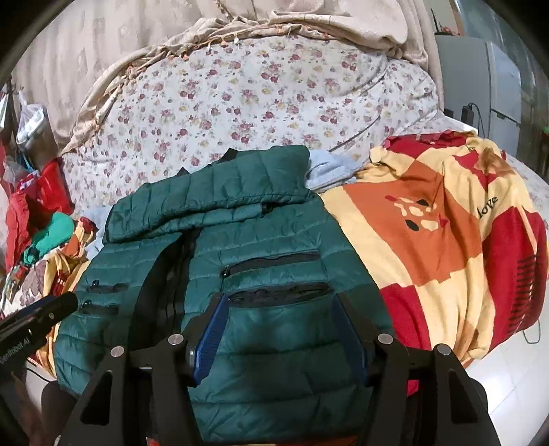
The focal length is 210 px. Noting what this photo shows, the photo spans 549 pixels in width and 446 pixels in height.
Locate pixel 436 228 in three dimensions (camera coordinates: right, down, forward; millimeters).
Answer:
(264, -25, 274)

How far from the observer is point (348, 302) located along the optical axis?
0.10 m

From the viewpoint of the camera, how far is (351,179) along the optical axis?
17.76 inches

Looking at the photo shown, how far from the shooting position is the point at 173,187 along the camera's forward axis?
36.6 cm

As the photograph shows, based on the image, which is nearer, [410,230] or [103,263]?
[410,230]

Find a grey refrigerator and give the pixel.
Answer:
[480, 85]

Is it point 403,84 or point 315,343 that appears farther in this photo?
point 403,84

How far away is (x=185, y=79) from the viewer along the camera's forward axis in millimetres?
467

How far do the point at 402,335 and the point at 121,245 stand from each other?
0.46 meters

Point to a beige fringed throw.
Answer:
(240,31)

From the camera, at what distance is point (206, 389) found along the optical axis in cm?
14.9

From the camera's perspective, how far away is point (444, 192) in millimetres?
304

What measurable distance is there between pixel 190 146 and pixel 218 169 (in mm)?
240

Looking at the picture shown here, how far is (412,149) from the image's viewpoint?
42.3cm

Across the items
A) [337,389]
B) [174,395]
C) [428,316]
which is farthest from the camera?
[428,316]

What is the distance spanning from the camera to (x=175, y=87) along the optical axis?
0.47 m

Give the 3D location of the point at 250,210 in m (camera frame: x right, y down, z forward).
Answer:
(-0.040, -0.051, 0.323)

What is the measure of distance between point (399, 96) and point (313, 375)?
0.79 meters

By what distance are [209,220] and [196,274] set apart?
4.26 inches
